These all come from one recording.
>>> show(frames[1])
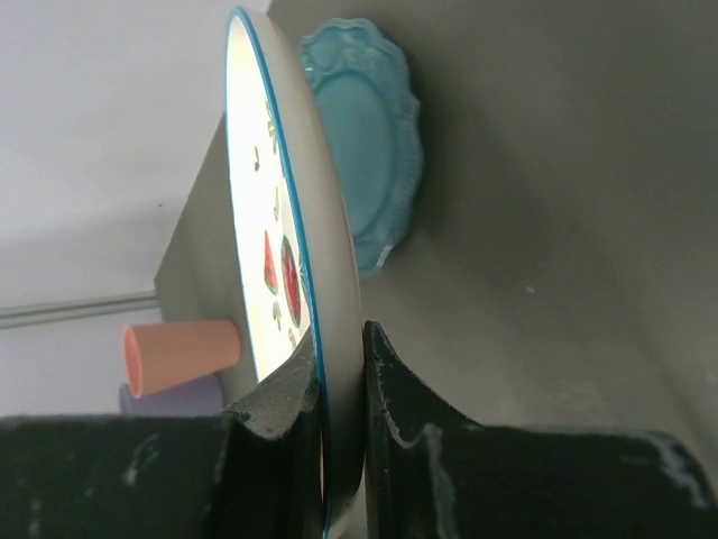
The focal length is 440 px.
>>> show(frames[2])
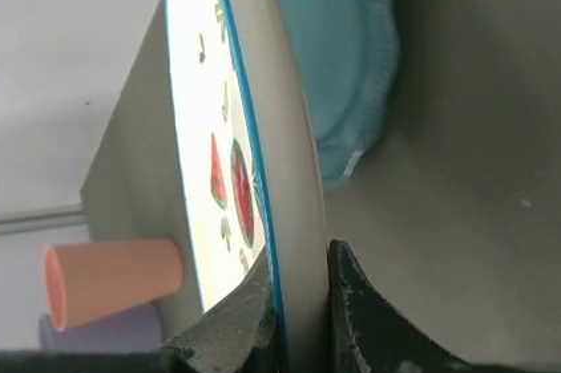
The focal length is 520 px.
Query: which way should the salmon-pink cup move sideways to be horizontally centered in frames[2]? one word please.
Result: right
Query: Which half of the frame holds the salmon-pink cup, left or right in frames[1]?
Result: left
